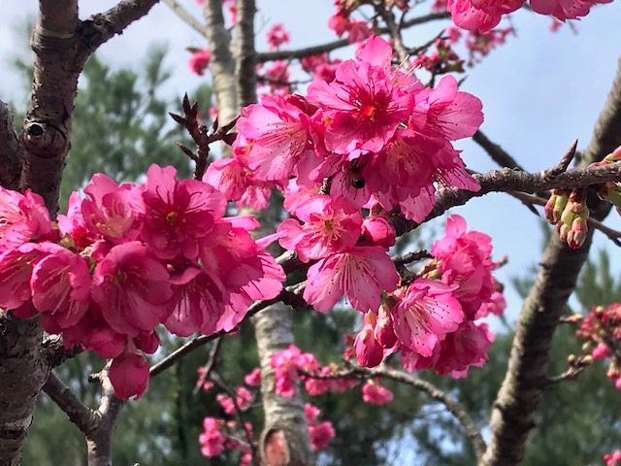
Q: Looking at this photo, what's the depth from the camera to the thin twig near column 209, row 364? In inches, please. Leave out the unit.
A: 31.3
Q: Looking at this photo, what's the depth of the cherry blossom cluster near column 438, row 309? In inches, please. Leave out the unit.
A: 14.0
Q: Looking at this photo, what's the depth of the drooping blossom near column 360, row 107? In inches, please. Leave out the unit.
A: 12.5
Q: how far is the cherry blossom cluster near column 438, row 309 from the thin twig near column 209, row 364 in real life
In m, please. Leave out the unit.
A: 0.460
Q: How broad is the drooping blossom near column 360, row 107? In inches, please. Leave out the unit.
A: 1.4
